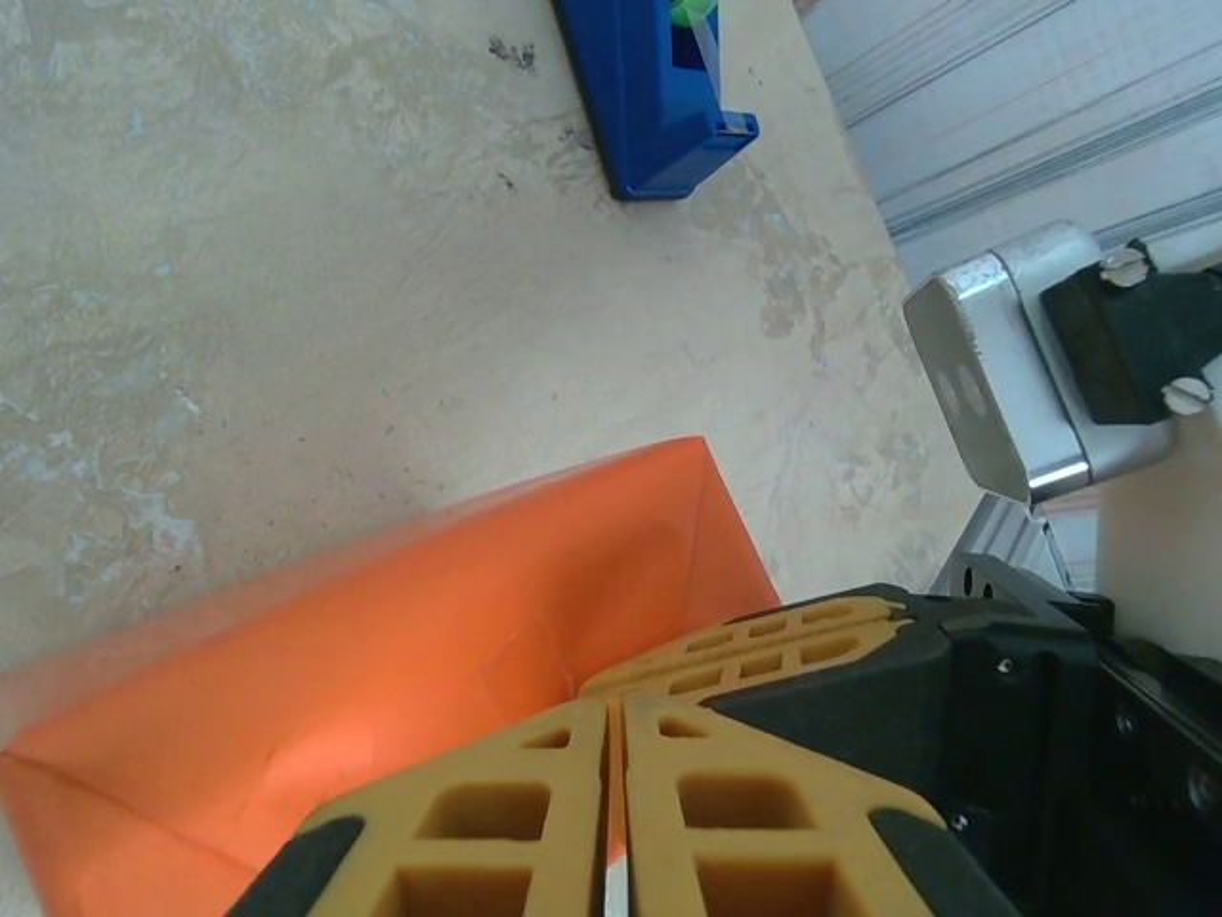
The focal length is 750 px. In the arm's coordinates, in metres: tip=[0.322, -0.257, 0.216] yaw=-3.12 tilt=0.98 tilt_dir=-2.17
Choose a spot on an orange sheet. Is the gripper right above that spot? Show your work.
Orange sheet: pixel (440, 648)
Going straight down, the gripper lands at: (436, 710)
Gap right in the image ≈ 0.000 m
Gap up in the image ≈ 0.010 m
Image right, in the arm's axes = (cos(yaw), sin(yaw)) = (cos(-3.12), sin(-3.12)) = (-1.000, -0.022)
Image up, in the arm's axes = (-sin(yaw), cos(yaw)) = (0.022, -1.000)
Move = gap right * image right + gap up * image up = 0.000 * (-1.000, -0.022) + 0.010 * (0.022, -1.000) = (0.000, -0.010) m
Target = tip + move = (0.322, -0.257) + (0.000, -0.010) = (0.322, -0.267) m
Distance to move = sqrt(0.000^2 + (-0.010)^2) = 0.010 m
Lined up (within 0.02 m)? 0.010 < 0.02, so yes
